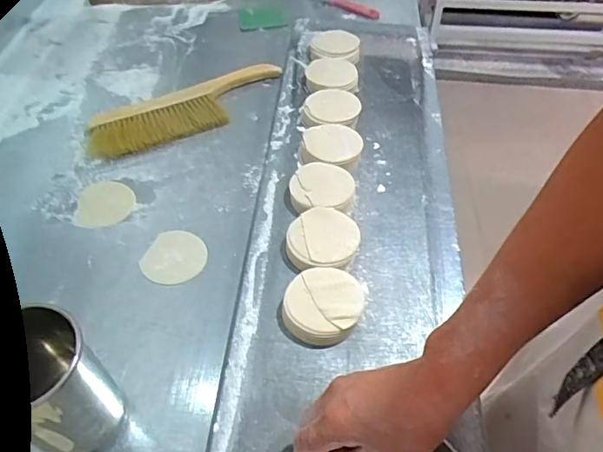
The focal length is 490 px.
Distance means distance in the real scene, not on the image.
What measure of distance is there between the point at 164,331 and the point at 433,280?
0.330 meters

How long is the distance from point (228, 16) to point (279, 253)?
0.631 metres

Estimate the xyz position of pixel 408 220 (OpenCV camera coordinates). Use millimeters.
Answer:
(146, -8, 667)

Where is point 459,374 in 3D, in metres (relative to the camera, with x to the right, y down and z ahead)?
(0.117, 0.110, 0.361)

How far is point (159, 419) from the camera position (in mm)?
508

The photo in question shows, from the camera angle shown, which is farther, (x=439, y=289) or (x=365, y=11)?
(x=365, y=11)

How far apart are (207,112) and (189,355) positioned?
40.9 centimetres

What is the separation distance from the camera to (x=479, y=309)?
37.2 centimetres

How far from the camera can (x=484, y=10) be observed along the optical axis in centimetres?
248.4

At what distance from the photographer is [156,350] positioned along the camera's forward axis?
21.76 inches

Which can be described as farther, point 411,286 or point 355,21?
point 355,21

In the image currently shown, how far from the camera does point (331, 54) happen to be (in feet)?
2.908

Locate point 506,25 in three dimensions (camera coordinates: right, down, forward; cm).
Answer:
(108.0, -105.5, 257.0)

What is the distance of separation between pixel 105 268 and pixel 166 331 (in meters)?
0.130

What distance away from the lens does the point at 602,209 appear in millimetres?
343

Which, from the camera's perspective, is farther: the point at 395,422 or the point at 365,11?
the point at 365,11

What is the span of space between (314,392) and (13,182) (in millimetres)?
524

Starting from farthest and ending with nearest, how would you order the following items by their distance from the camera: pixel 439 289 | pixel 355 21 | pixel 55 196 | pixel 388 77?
1. pixel 355 21
2. pixel 388 77
3. pixel 55 196
4. pixel 439 289

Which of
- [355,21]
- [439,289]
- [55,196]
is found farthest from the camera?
[355,21]

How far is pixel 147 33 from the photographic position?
3.114ft

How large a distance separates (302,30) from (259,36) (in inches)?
3.45

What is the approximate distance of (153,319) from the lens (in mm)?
579

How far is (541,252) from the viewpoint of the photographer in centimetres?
35.9
